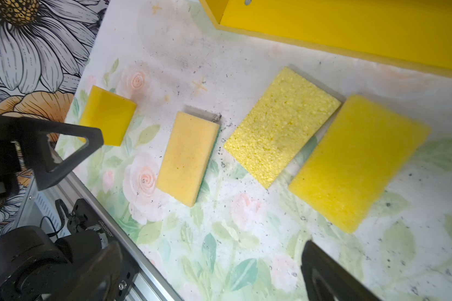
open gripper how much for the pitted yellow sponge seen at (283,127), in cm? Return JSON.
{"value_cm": 7.3}
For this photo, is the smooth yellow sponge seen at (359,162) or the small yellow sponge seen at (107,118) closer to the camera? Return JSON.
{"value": "smooth yellow sponge"}
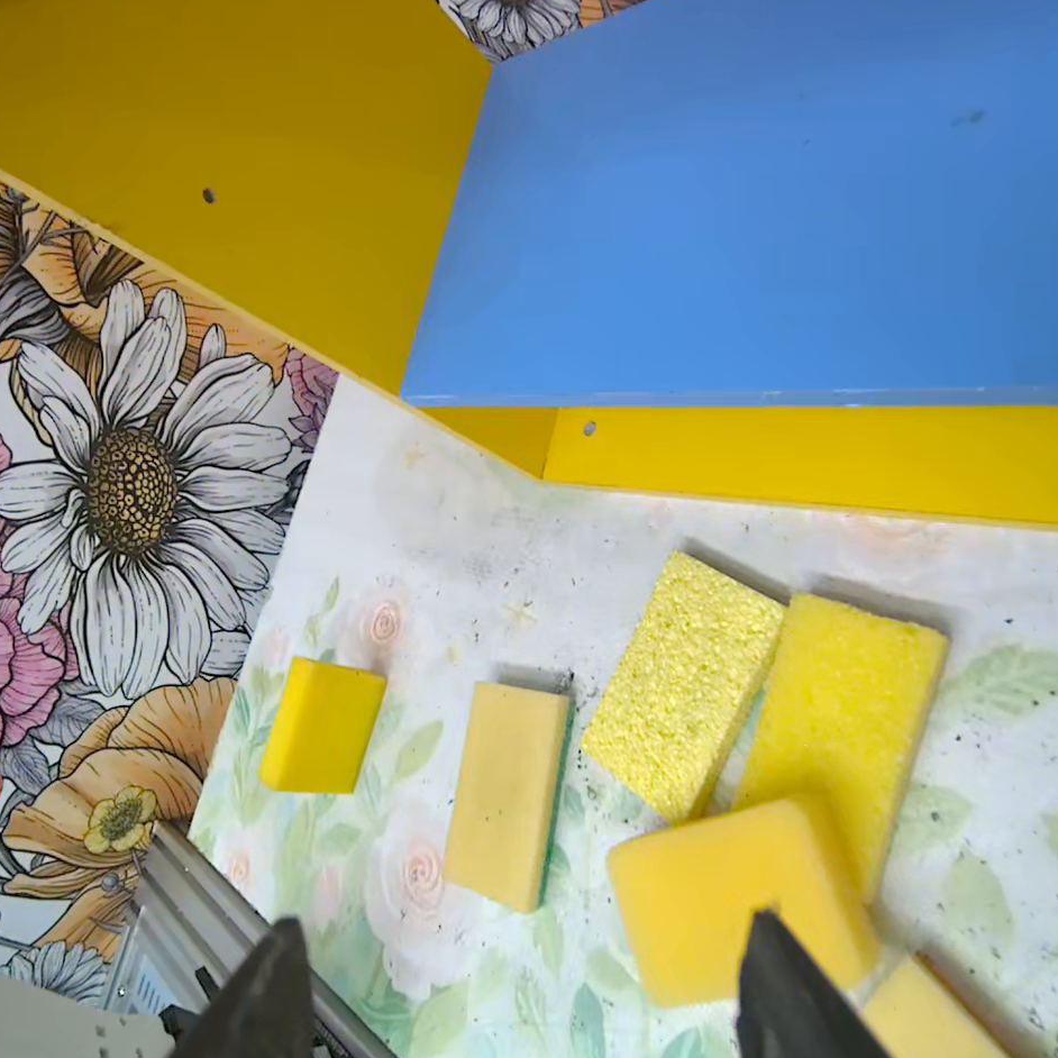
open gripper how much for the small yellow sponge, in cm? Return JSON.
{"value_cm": 7.2}
